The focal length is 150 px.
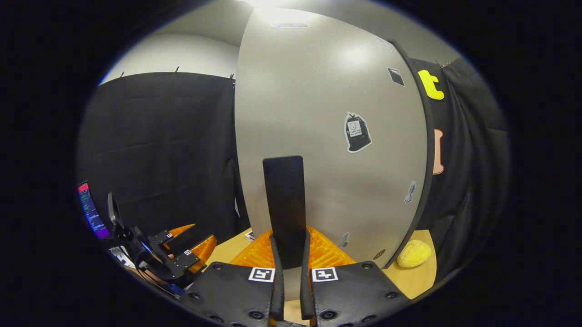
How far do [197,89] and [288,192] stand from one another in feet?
3.08

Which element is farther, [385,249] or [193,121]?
[193,121]

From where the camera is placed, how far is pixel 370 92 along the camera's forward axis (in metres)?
0.14

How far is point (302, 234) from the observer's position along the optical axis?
116 millimetres

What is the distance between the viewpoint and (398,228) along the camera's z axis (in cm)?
16.7

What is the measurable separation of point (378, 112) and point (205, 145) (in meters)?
0.86

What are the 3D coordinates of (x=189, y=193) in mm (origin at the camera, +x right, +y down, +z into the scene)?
(-592, 175, 679)

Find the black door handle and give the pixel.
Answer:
(284, 204)

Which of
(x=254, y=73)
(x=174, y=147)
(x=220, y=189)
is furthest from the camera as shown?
(x=220, y=189)

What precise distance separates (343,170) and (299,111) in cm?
8.1

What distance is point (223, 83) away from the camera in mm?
750

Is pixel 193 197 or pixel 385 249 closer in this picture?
pixel 385 249

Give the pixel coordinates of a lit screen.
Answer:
(91, 211)

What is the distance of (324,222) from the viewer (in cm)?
15.3

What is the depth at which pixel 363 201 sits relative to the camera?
0.15 metres

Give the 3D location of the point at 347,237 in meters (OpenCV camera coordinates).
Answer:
(0.072, 0.104, 0.160)

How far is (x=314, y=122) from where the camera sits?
0.14m

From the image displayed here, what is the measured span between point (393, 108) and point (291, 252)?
220 millimetres

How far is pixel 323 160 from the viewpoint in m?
0.14
